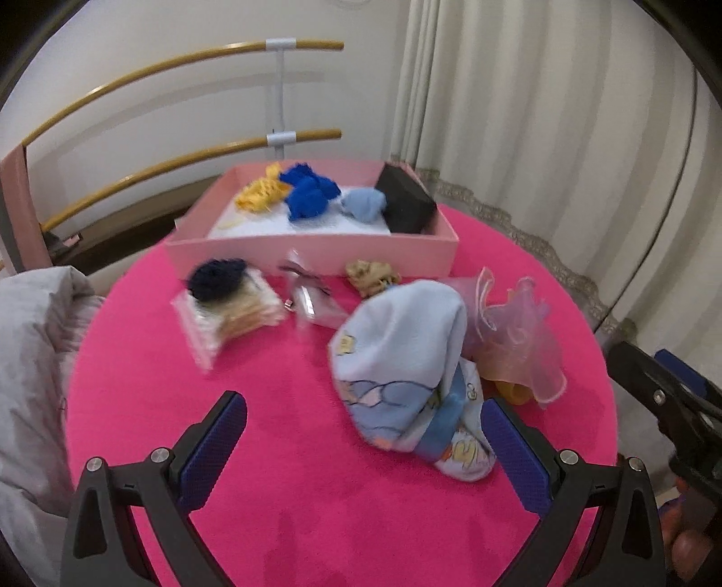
How far from the camera would you say the round hot-pink table at pixel (x=280, y=407) is? (Unit: inches) Roughly is fine. Leave out the unit.
8
Okay, the light-blue balled cloth at pixel (x=363, y=206) versus the tan crumpled scrunchie at pixel (x=372, y=276): which one's closer to the camera?
tan crumpled scrunchie
From where the camera sits, does the surface at (x=566, y=156) lie nearer than the dark navy fuzzy scrunchie at pixel (x=217, y=278)?
No.
Please estimate how far the black block at pixel (x=406, y=199) lies from the shallow pink cardboard box at pixel (x=316, y=255). (Unit: inches) Roughly is fine. Leave out the unit.
5
Please tell me the depth of the black block at pixel (x=406, y=199) as seen from the camera. (Unit: inches) Roughly is fine. Leave out the unit.
13
Compute the depth of the shallow pink cardboard box at pixel (x=316, y=255) in camera coordinates. (Unit: inches) Roughly is fine. Leave out the unit.
11
Estimate the distance from the camera to the surface at (x=485, y=76). (Unit: inches) Roughly is fine. Leave out the unit.
34
